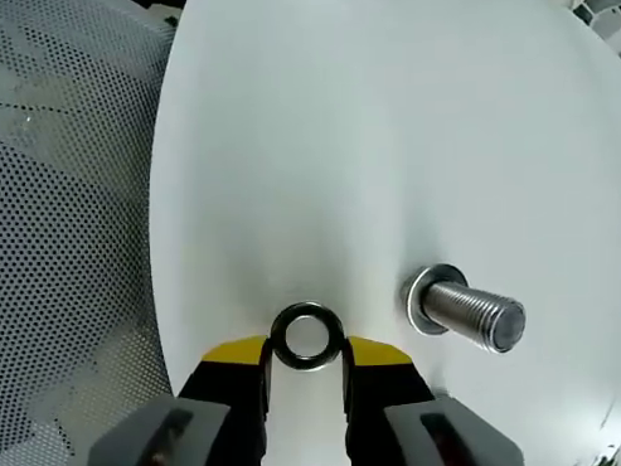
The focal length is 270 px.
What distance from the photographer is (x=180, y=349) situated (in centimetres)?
13.1

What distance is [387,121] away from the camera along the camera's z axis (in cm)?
13.7

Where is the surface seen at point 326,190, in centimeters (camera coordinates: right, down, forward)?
(0.8, -2.2, 13.5)

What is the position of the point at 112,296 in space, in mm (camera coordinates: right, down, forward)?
(-124, 42, 131)

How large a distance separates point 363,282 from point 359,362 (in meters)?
0.053

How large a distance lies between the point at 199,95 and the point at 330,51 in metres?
0.087

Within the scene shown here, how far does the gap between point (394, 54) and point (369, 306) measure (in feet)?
0.515

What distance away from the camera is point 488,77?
14.1 centimetres

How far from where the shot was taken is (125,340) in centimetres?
13.5

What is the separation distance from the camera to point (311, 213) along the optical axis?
0.442ft

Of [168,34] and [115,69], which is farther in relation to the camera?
[168,34]

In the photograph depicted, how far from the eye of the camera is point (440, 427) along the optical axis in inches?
1.84

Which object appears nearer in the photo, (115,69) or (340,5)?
(115,69)

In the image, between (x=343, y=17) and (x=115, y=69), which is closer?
(x=115, y=69)

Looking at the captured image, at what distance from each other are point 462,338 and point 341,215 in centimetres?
10.6

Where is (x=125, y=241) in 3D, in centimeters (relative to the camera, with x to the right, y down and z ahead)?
(-12.0, 0.6, 14.3)

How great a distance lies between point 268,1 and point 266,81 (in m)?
0.083

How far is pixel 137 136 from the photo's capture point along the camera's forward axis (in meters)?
0.146

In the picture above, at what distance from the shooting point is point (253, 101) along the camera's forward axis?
0.449ft

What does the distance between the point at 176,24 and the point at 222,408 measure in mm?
245

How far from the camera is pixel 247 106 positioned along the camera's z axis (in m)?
0.137
